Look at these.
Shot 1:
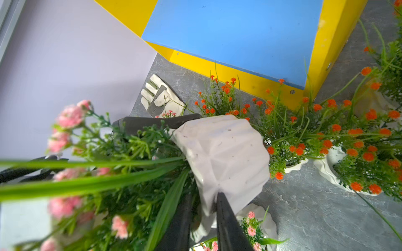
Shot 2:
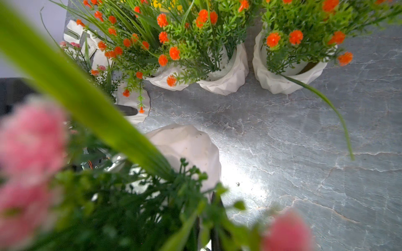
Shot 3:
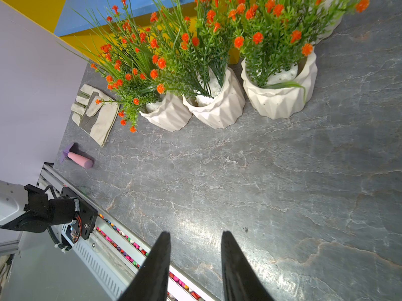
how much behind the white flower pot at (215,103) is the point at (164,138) 133 mm
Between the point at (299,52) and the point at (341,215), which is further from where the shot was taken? the point at (341,215)
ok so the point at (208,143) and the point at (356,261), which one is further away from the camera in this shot the point at (208,143)
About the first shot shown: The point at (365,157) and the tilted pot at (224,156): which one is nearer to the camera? the tilted pot at (224,156)
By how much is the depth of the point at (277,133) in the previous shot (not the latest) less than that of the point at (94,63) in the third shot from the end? 279 mm
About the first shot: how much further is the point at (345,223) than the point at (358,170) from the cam 89 mm
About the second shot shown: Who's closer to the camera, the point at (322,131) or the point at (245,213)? the point at (322,131)
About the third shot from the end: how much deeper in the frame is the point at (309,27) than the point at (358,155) 52 mm
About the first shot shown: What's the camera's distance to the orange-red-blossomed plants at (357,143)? 153 mm
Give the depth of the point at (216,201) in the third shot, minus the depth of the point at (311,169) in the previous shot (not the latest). 70 mm
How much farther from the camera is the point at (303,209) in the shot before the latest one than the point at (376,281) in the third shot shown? 32 mm
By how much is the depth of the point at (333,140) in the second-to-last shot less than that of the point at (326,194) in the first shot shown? 55 mm
